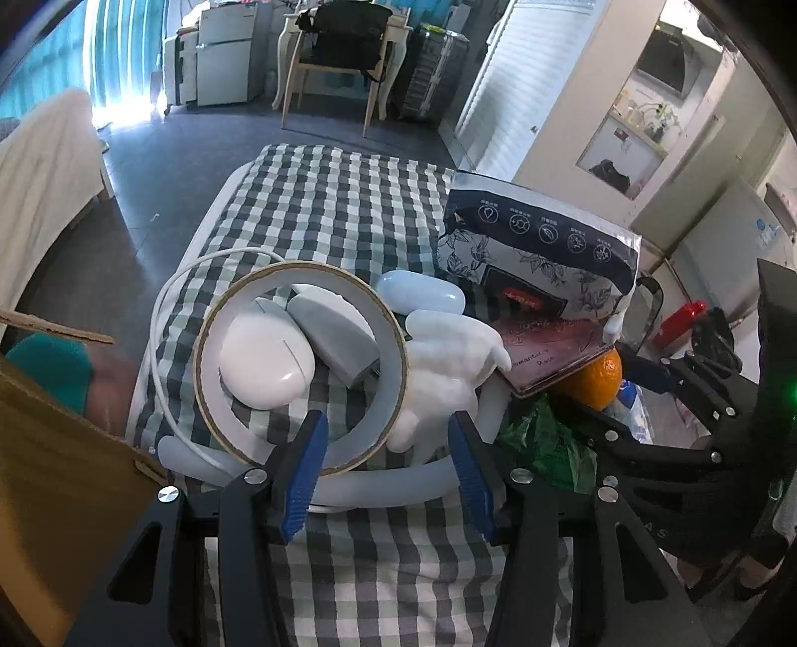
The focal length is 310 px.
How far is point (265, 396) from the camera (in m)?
0.12
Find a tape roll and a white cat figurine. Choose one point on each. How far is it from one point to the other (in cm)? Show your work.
Tape roll: pixel (358, 446), depth ~ 11.5 cm
White cat figurine: pixel (452, 351), depth ~ 12.8 cm
Difference across the image ~ 5.4 cm
Depth difference = 12.8 - 11.5 = 1.3 cm
Total distance = sqrt(difference across the image**2 + depth difference**2) = sqrt(5.4**2 + 1.3**2) = 5.6 cm
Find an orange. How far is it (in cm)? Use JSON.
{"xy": [593, 385], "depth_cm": 14.1}
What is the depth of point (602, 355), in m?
0.13
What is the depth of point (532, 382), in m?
0.13
